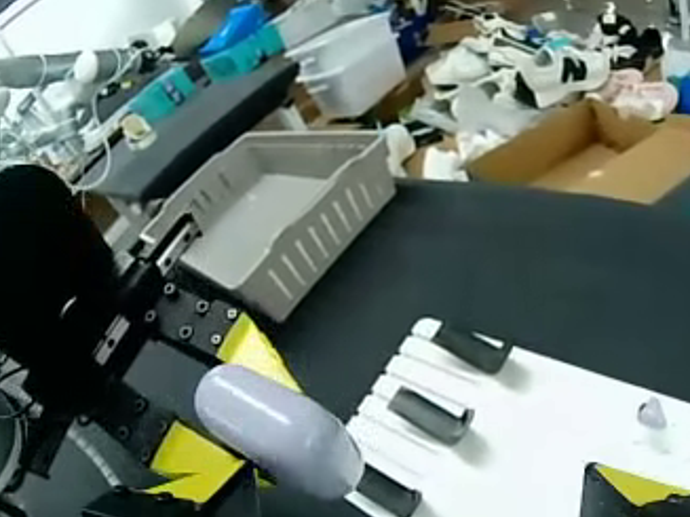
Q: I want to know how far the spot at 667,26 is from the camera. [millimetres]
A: 2102
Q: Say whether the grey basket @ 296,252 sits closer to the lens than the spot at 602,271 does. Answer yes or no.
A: No.
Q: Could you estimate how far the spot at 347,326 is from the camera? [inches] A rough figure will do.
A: 16
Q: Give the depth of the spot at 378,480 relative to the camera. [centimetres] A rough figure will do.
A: 26
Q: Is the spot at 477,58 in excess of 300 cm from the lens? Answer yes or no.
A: No.
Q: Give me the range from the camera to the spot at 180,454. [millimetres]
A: 128
